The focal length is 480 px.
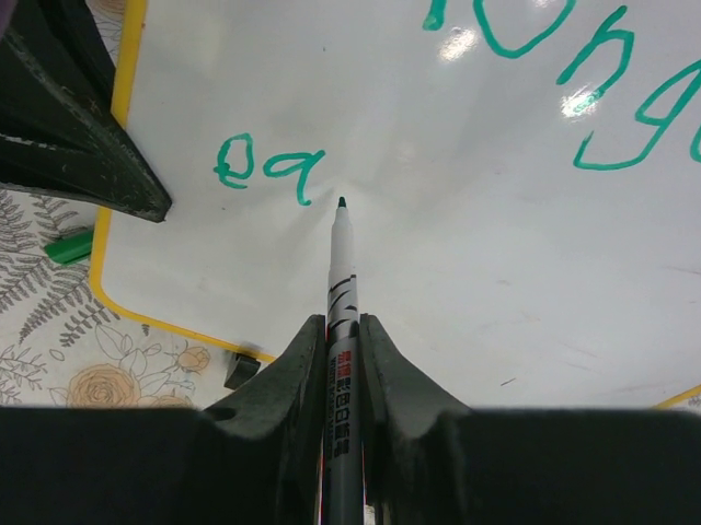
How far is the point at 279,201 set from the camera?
0.655 ft

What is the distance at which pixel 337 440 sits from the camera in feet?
0.340

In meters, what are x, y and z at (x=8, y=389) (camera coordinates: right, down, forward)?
(-0.197, 0.074, 0.267)

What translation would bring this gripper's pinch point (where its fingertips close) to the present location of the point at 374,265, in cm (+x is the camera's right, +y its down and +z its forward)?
(1.4, -1.9, 7.6)

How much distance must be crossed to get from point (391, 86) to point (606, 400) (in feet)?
0.844

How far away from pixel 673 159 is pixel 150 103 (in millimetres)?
198

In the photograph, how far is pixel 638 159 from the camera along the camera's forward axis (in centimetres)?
18.2

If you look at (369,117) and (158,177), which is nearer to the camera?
(369,117)

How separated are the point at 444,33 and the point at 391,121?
34 mm

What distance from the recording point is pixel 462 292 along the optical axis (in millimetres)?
247

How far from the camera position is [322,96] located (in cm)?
16.5

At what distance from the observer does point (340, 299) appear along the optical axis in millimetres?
149

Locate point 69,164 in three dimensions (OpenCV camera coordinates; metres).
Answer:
(-0.108, -0.038, 0.179)

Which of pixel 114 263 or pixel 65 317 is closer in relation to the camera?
pixel 114 263

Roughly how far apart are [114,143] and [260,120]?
5.5 cm

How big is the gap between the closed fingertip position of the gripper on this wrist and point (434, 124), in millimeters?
78

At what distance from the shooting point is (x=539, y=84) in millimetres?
155

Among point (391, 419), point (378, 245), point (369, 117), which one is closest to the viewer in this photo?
point (391, 419)

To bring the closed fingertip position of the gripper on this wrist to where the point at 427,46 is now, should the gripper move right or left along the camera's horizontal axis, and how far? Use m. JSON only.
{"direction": "right", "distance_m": 0.027}

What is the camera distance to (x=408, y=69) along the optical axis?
155mm

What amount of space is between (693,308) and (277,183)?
21.7 cm

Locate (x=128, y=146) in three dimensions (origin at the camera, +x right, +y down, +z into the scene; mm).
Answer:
(-85, -45, 179)

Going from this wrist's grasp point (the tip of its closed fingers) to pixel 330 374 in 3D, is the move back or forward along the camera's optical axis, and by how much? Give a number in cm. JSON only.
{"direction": "back", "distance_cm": 2.9}

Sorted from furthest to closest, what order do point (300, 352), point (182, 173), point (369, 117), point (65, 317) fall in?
point (65, 317) → point (182, 173) → point (369, 117) → point (300, 352)

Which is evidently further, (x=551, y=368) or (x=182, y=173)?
(x=551, y=368)

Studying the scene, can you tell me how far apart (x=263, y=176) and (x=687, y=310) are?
221 millimetres

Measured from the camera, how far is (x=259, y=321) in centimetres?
25.5
